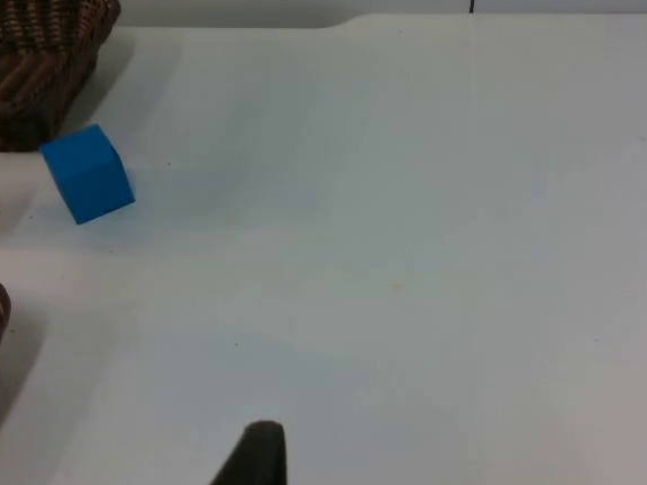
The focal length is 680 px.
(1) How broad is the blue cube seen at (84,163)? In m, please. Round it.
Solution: 0.05 meters
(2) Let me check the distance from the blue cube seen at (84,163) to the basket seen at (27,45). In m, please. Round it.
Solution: 0.25 meters
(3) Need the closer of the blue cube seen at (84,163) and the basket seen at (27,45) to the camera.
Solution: the blue cube
